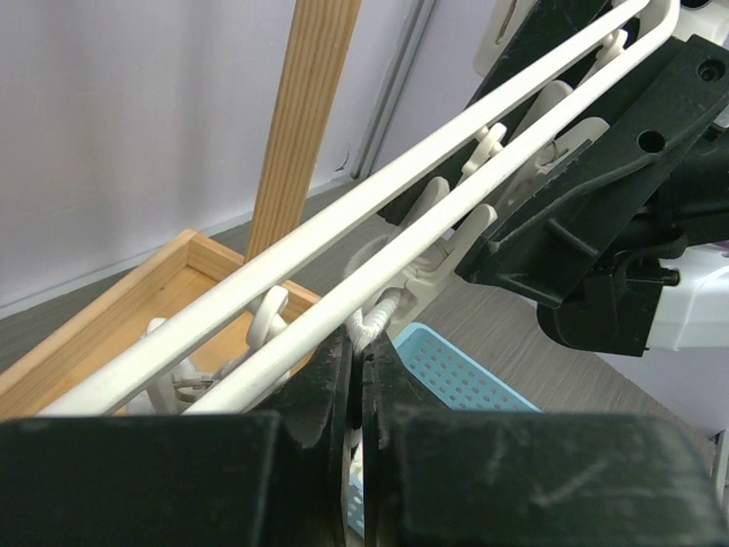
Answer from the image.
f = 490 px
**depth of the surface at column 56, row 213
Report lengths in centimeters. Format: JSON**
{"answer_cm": 50.8}

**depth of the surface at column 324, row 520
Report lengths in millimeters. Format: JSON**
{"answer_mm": 60}

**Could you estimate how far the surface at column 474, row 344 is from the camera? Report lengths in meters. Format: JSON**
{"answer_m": 0.698}

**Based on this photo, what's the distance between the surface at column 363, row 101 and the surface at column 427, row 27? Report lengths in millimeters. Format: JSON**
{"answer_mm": 150}

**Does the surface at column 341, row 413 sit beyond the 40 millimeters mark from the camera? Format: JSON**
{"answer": true}

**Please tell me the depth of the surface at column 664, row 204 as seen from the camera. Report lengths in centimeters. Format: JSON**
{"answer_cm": 24.6}

